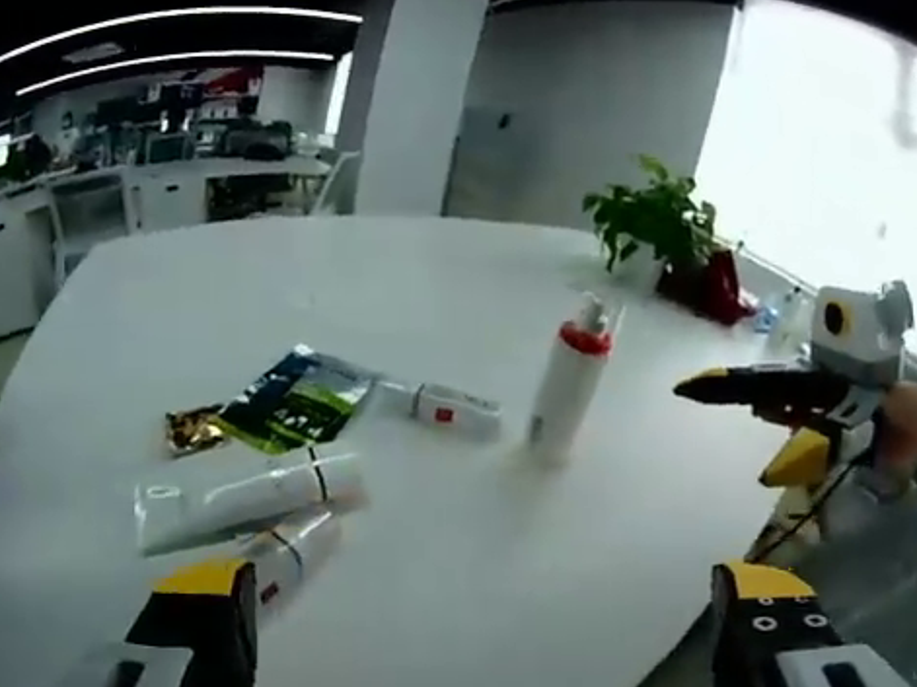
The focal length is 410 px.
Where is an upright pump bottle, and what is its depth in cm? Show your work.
Location: (569, 380)
Edges: (546, 370), (596, 387)
Size in the image = sqrt((596 - 546)^2 + (387 - 370)^2) = 53 px
Real size ≈ 4.5 cm
Depth = focal length * real size / size in the image = 410 * 4.5 / 53 = 34.8 cm
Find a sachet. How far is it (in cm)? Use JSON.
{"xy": [289, 397], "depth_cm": 37.4}
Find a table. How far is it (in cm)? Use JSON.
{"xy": [499, 561], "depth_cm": 28.2}
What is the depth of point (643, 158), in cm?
95.9
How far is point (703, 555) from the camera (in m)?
0.314
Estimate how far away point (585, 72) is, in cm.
237.5
